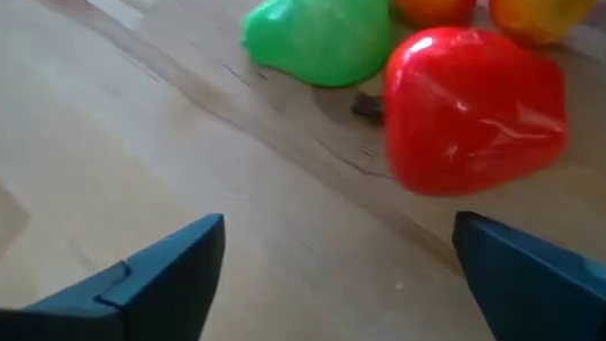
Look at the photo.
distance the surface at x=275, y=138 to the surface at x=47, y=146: 11.2 cm
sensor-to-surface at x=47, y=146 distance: 17.1 cm
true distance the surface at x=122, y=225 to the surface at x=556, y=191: 15.7 cm
